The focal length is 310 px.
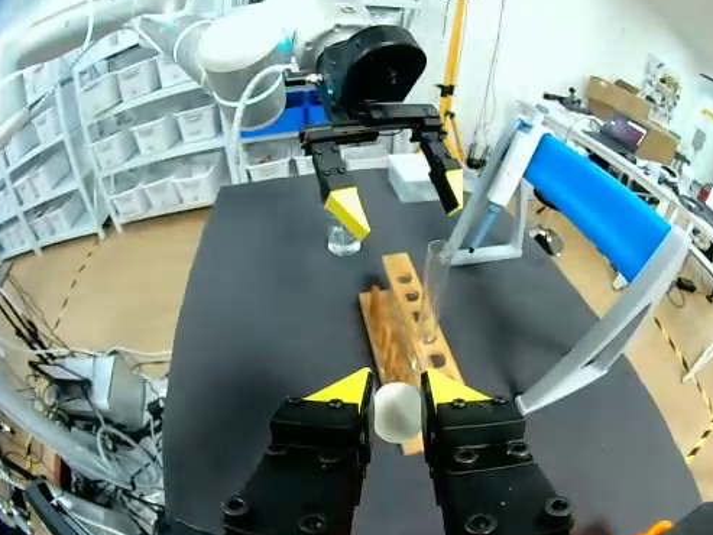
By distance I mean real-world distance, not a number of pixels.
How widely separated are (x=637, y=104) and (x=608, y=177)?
3.690 m

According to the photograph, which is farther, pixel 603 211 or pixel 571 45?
pixel 571 45

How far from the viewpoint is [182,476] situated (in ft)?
0.853

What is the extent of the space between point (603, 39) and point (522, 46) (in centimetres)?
119.0

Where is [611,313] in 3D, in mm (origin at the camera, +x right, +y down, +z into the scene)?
(232, 45, 207)

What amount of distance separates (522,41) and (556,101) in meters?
0.696

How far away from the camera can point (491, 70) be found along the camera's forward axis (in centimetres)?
200.5

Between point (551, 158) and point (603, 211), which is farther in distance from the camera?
point (551, 158)

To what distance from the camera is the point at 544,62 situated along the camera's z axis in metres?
1.954

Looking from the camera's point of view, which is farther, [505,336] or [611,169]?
[611,169]

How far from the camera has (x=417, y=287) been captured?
36.5 centimetres

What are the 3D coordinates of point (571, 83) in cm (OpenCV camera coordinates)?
(210.0, -189.0, 208.2)

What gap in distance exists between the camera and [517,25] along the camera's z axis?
171.2cm

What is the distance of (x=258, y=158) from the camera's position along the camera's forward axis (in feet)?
6.790

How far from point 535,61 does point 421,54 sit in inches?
114.05

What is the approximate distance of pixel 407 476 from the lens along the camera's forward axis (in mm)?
273

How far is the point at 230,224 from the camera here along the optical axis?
0.622m
